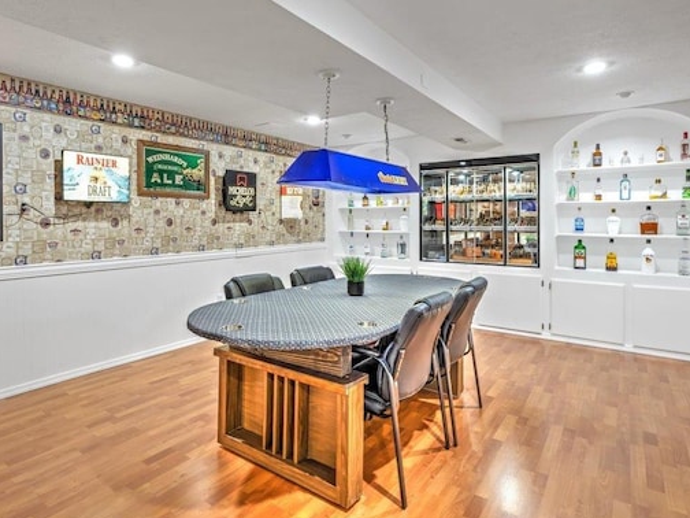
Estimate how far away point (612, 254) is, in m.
4.639
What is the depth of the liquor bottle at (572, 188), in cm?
489.8
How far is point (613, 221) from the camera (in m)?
4.617
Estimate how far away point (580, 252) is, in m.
4.824
